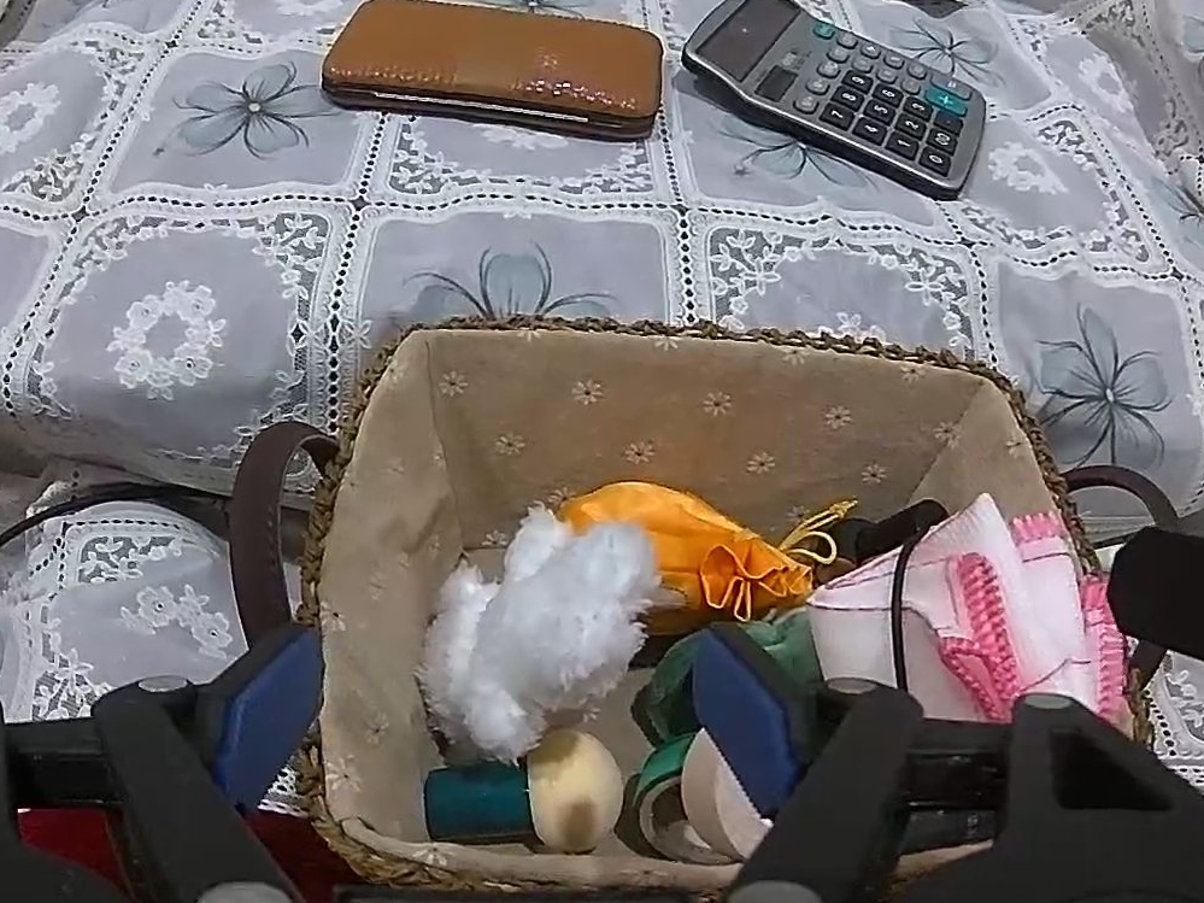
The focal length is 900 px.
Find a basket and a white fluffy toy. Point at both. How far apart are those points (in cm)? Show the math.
Basket: at (475, 421), depth ≈ 30.8 cm
White fluffy toy: at (521, 649), depth ≈ 22.2 cm
Gap in the image plane ≈ 6.1 cm
Depth gap = 30.8 − 22.2 = 8.6 cm
Total distance = √(gap in the image plane² + depth gap²) = √(6.1² + 8.6²) = 10.5 cm
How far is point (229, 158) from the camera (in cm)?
35.6
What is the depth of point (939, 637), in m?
0.208
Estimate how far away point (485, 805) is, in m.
0.242
